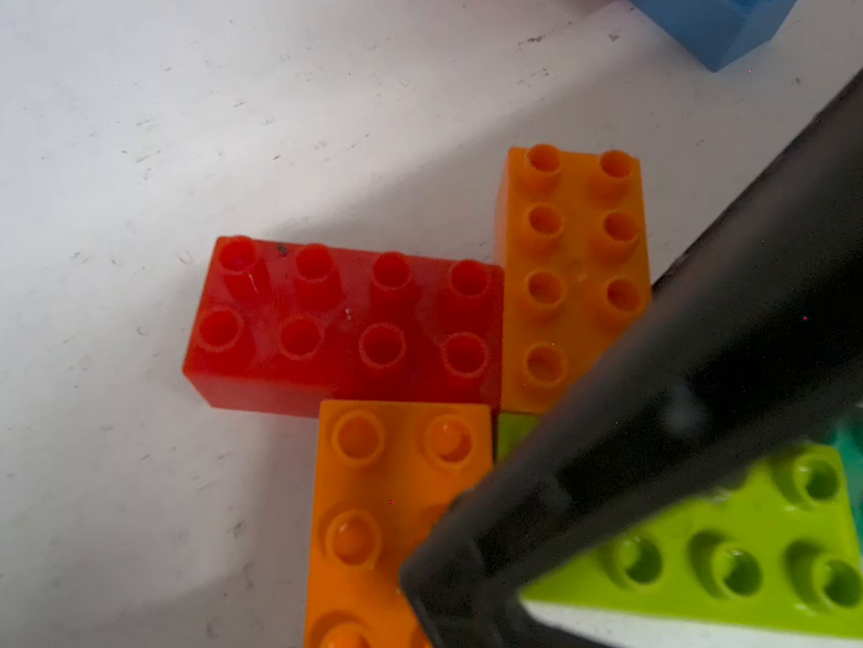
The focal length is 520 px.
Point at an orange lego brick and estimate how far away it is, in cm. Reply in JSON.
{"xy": [571, 212], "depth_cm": 11.6}
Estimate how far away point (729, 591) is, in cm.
9.1
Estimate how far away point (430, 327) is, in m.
0.11
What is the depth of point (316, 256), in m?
0.11
